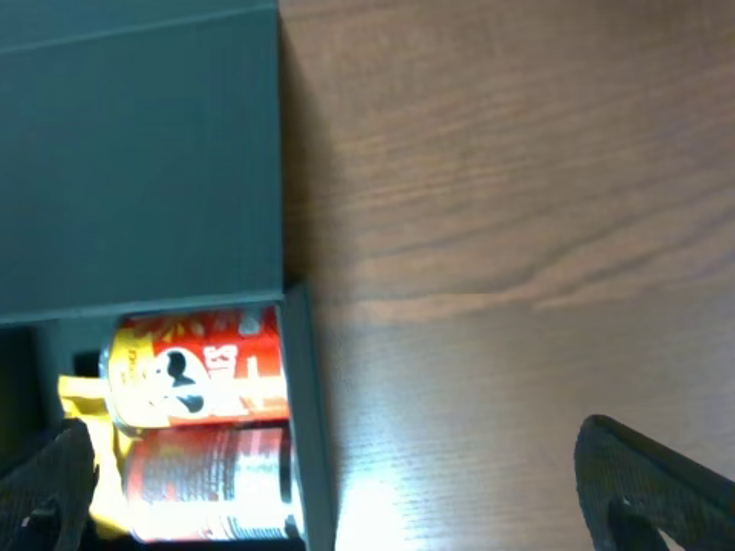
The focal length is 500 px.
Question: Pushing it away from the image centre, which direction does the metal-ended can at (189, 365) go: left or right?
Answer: left

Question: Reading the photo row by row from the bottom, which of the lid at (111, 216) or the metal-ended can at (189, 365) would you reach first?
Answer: the metal-ended can

